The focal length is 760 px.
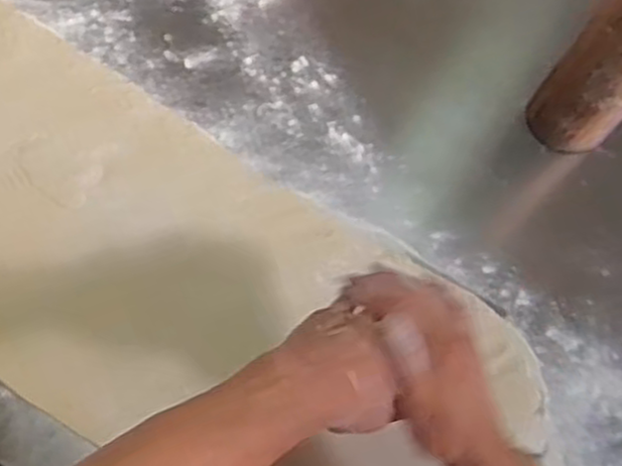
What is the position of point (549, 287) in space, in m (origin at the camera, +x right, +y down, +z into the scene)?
(0.227, 0.056, 0.813)

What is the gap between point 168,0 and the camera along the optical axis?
87.0cm

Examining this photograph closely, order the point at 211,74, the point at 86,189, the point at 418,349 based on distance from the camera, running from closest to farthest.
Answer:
the point at 418,349, the point at 86,189, the point at 211,74

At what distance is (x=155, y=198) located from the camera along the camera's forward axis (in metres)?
0.74

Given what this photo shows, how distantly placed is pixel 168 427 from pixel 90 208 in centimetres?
39.6

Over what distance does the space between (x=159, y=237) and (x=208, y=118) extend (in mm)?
159

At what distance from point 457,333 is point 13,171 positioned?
18.22 inches

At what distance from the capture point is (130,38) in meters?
0.84

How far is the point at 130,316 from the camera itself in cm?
68.8

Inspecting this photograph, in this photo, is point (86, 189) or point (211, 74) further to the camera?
point (211, 74)

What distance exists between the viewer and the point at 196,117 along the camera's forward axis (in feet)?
2.65

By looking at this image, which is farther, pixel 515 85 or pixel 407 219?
pixel 515 85

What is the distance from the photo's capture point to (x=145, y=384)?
0.66 m

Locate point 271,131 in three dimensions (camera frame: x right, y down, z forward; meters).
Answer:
(-0.046, -0.105, 0.817)

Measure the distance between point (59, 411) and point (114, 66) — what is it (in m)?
0.38

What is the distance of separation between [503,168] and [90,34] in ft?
1.53

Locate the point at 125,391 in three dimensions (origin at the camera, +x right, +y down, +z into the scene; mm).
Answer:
(-167, 142, 658)

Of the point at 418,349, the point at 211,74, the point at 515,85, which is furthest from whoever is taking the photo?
the point at 515,85

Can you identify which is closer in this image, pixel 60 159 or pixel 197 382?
pixel 197 382

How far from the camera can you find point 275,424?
42.7 cm

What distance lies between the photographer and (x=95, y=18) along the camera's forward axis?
84.1 centimetres

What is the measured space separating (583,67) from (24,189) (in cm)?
53.8

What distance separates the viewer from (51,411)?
643 mm
